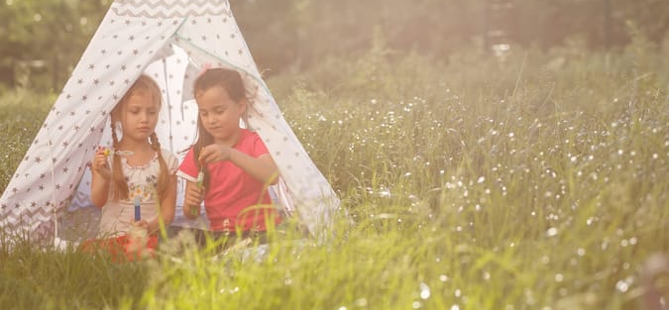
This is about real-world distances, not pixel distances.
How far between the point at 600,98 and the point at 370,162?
2.84 meters

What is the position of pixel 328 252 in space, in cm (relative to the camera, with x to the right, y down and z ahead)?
(-3, 41, 327)

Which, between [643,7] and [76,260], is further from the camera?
[643,7]

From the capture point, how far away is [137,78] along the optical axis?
4.38 m

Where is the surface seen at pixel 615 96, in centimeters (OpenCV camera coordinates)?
(213, -44, 586)

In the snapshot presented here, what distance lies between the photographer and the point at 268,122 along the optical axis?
4300mm

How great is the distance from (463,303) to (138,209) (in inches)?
92.1

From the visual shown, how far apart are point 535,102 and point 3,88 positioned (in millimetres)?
13051

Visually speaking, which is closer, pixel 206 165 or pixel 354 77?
pixel 206 165

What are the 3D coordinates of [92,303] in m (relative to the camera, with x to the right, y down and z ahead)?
(-1.02, 0.63, 3.25)

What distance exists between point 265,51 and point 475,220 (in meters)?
19.4

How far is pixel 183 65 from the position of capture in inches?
210

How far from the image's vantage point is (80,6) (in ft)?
55.4

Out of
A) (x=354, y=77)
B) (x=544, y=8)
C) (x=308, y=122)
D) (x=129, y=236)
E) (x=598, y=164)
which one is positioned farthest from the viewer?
(x=544, y=8)

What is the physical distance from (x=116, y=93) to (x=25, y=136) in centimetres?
307

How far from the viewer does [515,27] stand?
2017 cm

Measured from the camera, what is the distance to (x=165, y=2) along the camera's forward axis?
4.36 meters

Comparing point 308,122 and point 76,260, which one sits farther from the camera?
point 308,122

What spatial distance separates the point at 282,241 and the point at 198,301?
65 cm

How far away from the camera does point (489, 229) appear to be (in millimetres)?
3173

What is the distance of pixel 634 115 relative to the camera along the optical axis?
369 cm

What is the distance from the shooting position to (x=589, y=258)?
2.76 m

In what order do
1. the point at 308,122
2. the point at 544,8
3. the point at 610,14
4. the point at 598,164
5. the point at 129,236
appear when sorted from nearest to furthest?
1. the point at 598,164
2. the point at 129,236
3. the point at 308,122
4. the point at 610,14
5. the point at 544,8
